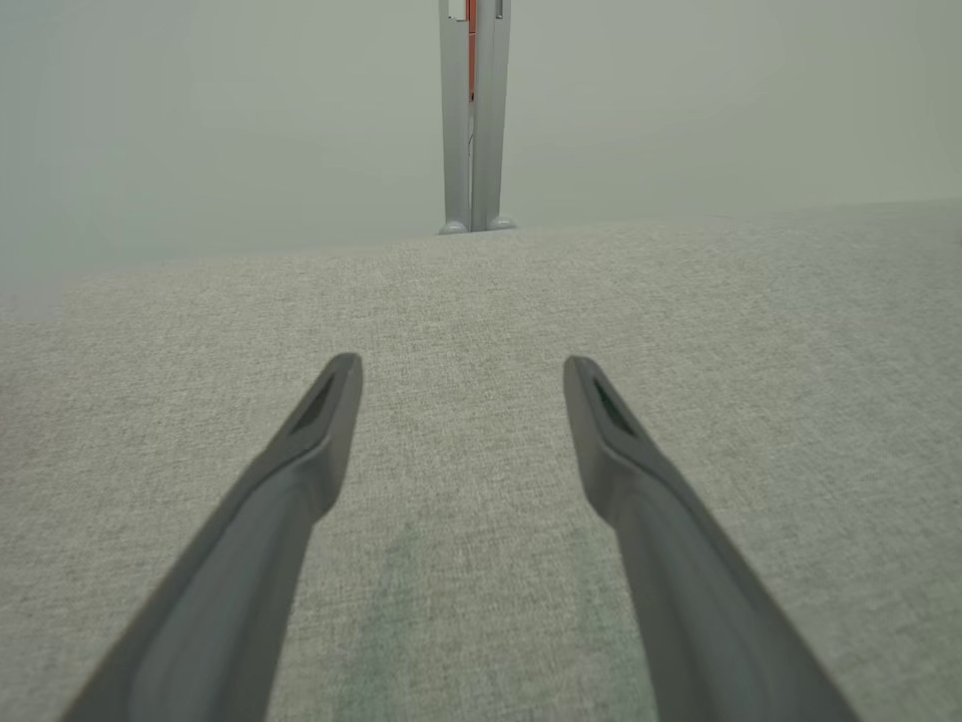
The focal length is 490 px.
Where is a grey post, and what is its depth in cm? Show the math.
Pixel: (473, 110)
Edges: (442, 116), (505, 116)
Apparent size = 505 − 442 = 63 px
True size ≈ 7.6 cm
Distance = focal length × true size ÷ apparent size = 490 × 7.6 ÷ 63 = 59.1 cm
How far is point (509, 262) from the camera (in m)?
0.28
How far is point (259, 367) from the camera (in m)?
0.20
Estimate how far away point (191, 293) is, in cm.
26.0
